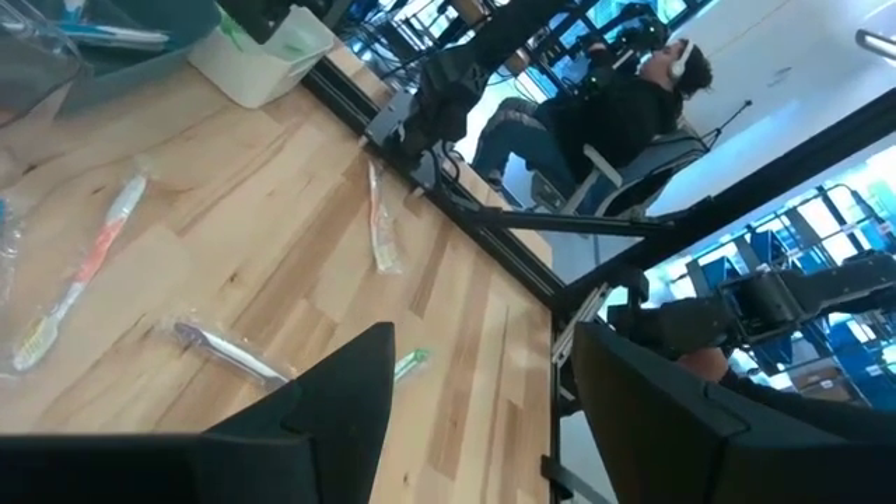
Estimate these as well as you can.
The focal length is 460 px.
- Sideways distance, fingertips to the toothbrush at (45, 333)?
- Just about 26.3 cm to the left.
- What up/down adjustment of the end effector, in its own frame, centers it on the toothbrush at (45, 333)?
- Move the gripper 8.5 cm down.
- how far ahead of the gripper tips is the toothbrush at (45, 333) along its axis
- 14.8 cm.
